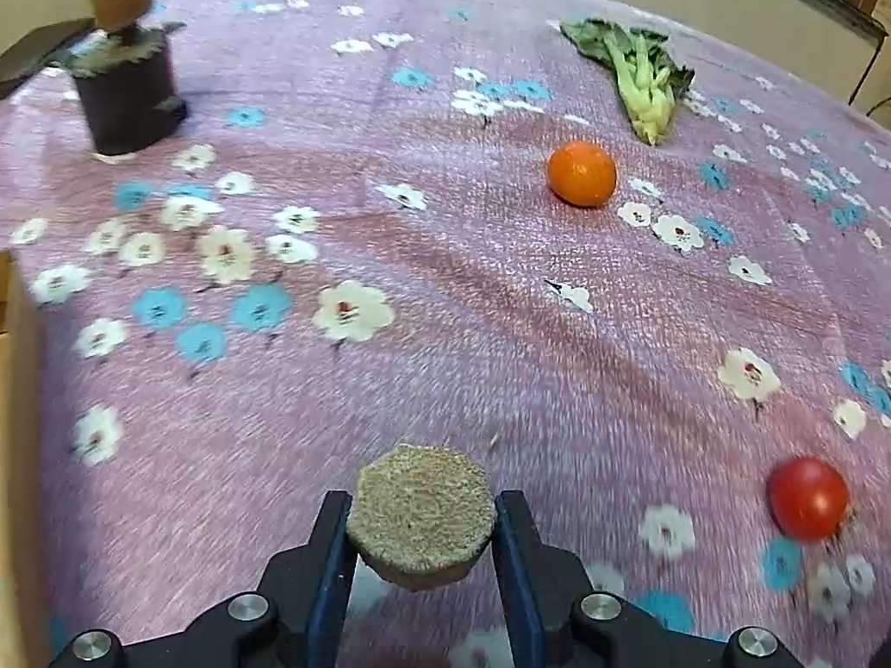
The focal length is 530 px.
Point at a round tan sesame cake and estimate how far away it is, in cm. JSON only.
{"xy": [423, 528], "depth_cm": 10.2}
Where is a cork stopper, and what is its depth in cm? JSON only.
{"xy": [121, 3], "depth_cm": 18.4}
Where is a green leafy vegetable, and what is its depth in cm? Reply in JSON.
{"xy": [635, 71], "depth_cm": 30.8}
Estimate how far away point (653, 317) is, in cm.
19.9
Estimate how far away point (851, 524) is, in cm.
16.0
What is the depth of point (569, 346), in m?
0.188
